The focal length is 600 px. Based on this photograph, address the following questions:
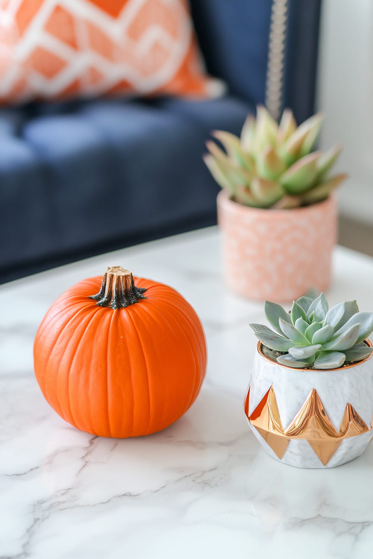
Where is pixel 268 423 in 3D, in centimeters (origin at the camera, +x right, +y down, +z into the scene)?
(7, 12, 52)

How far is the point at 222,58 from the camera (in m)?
1.92

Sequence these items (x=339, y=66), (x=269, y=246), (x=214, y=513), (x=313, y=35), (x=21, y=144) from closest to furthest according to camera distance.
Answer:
1. (x=214, y=513)
2. (x=269, y=246)
3. (x=21, y=144)
4. (x=313, y=35)
5. (x=339, y=66)

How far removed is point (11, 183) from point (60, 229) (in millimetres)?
163

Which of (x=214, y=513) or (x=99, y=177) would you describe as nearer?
(x=214, y=513)

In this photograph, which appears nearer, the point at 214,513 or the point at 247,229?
the point at 214,513

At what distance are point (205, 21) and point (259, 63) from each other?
0.28 metres

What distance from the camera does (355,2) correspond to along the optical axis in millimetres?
2271

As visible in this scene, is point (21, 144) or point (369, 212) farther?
point (369, 212)

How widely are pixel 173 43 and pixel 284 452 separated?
59.6 inches

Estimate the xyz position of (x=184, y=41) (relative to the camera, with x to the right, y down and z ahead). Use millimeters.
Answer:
(-7, -711, 1808)

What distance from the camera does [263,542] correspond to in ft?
1.51

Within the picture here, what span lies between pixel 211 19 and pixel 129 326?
1.61 meters

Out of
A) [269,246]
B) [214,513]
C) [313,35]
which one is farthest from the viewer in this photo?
[313,35]

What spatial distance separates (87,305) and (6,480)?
6.7 inches

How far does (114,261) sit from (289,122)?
34 centimetres

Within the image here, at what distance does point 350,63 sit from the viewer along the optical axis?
238cm

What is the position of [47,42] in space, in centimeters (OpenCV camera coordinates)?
(-37, -63, 162)

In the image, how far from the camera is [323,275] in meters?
0.89

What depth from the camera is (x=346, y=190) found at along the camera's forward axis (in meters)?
2.56

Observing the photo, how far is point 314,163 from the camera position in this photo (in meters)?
0.80

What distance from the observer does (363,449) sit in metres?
0.54

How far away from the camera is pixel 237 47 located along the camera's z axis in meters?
1.85
